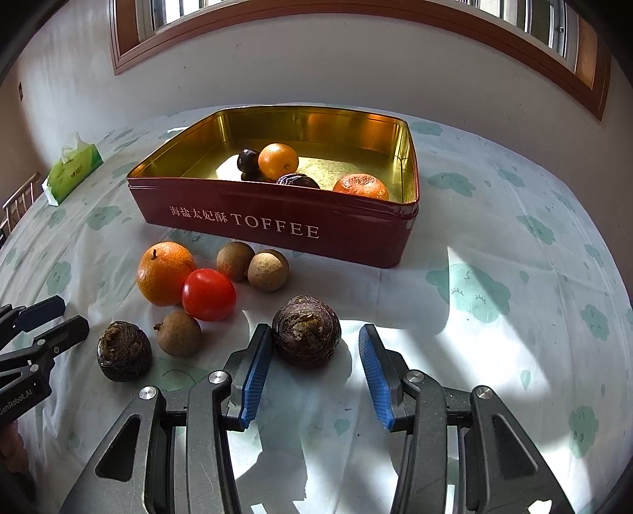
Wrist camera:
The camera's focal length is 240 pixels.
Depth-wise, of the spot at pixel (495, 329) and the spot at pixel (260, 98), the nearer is the spot at pixel (495, 329).
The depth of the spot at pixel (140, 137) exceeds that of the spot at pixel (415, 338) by 25.3 centimetres.
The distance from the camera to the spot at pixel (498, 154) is 30.2 centimetres.
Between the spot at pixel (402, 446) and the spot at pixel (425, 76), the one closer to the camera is the spot at pixel (402, 446).
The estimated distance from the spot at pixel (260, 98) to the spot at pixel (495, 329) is 67.2 centimetres.
